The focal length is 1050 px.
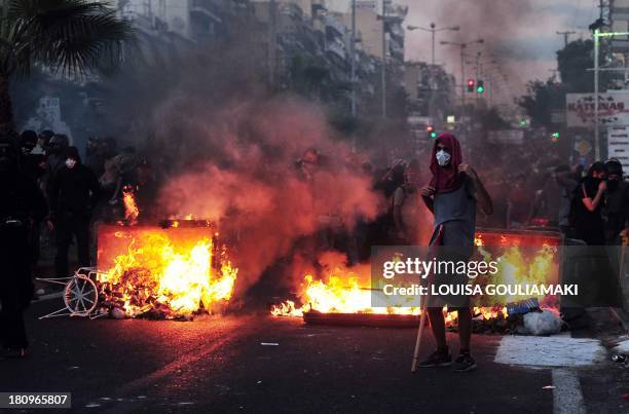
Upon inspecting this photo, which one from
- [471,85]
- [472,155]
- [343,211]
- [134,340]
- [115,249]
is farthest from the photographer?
[472,155]

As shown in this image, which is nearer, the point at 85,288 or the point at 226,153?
the point at 85,288

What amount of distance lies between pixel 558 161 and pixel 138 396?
24140mm

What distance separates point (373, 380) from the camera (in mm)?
7000

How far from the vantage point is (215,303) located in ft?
34.2

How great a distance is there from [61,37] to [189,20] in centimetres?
3566

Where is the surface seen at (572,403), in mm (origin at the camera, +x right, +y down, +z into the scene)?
(1568, 1191, 6352)

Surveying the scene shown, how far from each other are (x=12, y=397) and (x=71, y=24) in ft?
29.7

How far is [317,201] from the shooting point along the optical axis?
1366cm

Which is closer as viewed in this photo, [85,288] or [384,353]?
[384,353]

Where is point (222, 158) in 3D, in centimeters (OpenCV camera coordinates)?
(-128, -67, 1458)

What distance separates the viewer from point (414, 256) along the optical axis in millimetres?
11945

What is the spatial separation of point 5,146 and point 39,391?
231 centimetres

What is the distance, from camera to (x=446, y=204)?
7535mm

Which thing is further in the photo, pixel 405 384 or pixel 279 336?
pixel 279 336

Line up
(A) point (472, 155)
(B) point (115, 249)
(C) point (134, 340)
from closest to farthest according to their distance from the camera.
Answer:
(C) point (134, 340)
(B) point (115, 249)
(A) point (472, 155)

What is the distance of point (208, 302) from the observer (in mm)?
10273

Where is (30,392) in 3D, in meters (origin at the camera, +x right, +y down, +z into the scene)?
(-1.75, 1.14, 6.44)

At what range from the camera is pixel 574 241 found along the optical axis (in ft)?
38.6

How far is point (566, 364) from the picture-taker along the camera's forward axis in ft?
25.3

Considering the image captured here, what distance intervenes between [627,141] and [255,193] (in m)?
20.2

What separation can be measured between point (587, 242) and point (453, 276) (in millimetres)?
5063

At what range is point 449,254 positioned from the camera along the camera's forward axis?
7.50 m
